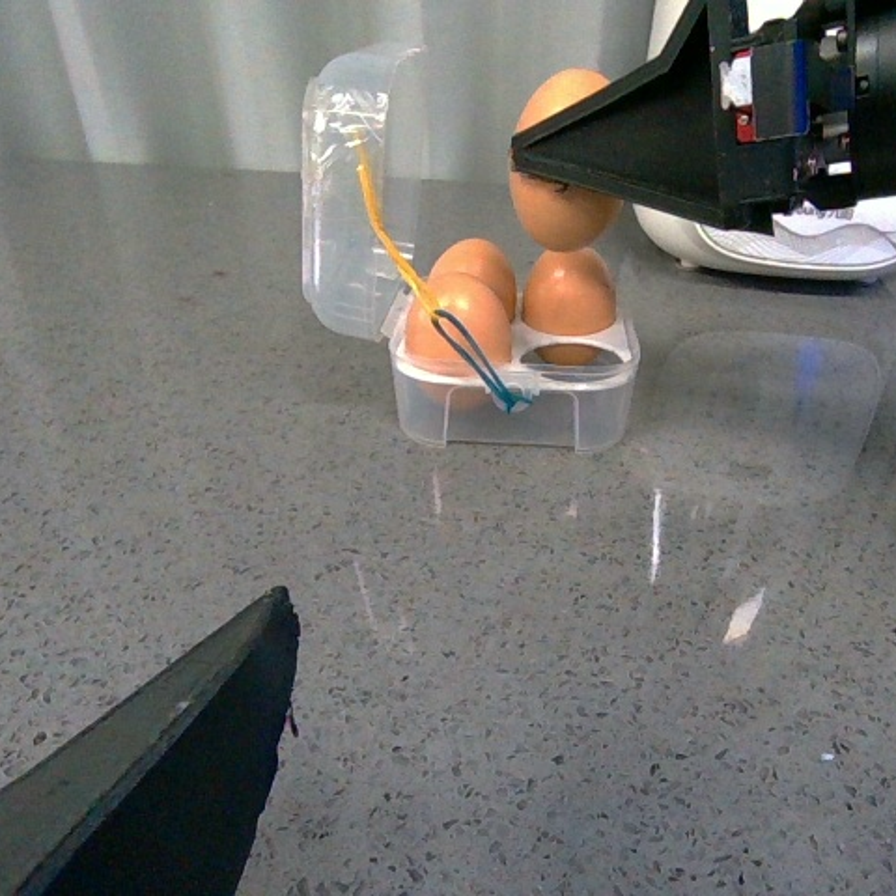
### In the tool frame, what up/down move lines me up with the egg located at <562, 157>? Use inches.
up 1.3

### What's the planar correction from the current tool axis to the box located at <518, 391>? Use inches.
left 0.6; down 1.9

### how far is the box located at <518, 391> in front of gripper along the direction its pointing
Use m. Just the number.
0.177

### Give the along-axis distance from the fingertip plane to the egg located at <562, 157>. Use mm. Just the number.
178

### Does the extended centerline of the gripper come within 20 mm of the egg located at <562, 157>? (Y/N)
N

